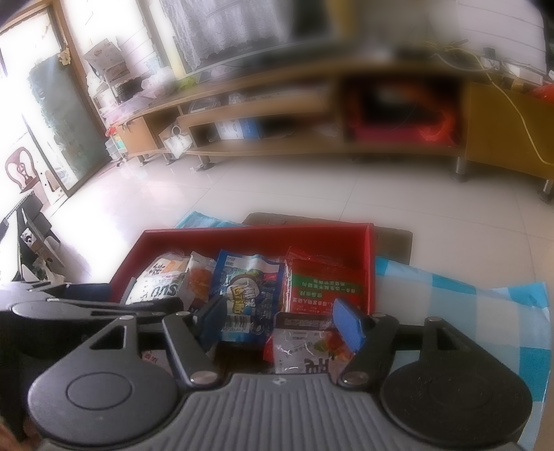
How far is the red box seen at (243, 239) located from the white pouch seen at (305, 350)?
Around 14.1 cm
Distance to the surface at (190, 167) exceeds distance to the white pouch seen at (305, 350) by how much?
Around 105.4 cm
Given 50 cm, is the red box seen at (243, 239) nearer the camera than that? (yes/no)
Yes
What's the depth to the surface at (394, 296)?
Around 24.0 cm
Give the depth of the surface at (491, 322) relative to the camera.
Around 18.0 cm
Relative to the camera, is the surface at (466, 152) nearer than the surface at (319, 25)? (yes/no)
Yes
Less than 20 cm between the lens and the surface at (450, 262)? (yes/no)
No
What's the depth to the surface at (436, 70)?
Around 47.7 cm
